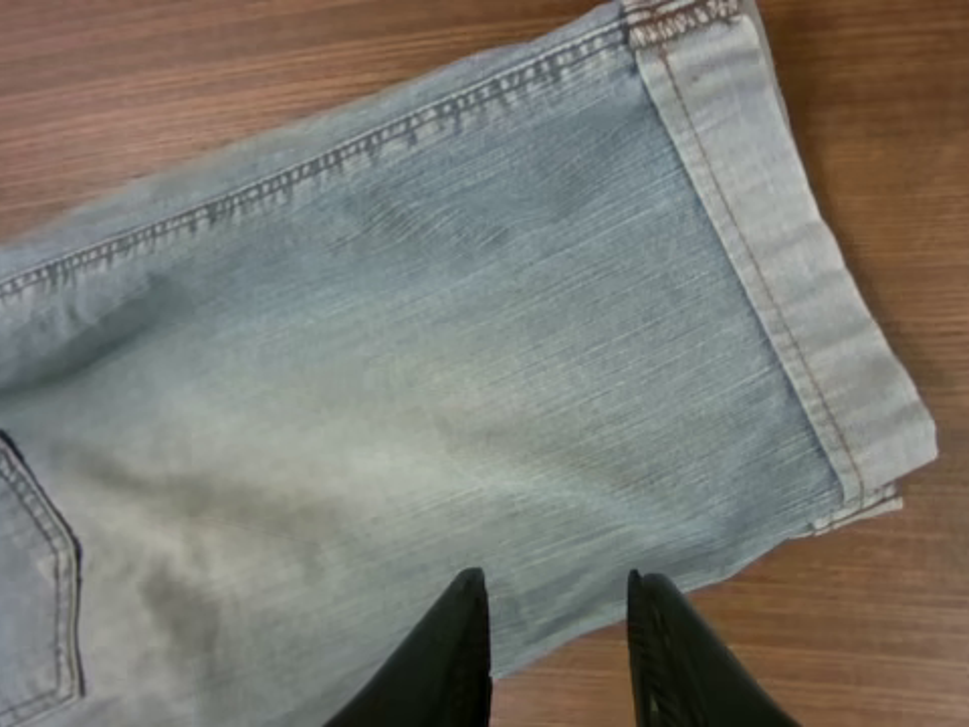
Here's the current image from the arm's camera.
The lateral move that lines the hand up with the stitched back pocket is 25.2 centimeters to the left.
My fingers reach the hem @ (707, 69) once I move 4.6 centimeters to the right, 6.9 centimeters up and 17.7 centimeters forward.
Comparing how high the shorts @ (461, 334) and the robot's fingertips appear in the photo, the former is higher.
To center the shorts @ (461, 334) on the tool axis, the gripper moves 4.4 centimeters to the left and 2.4 centimeters down.
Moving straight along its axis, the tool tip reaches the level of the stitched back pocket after 13.1 centimeters.
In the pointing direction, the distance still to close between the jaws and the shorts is 16.0 centimeters.
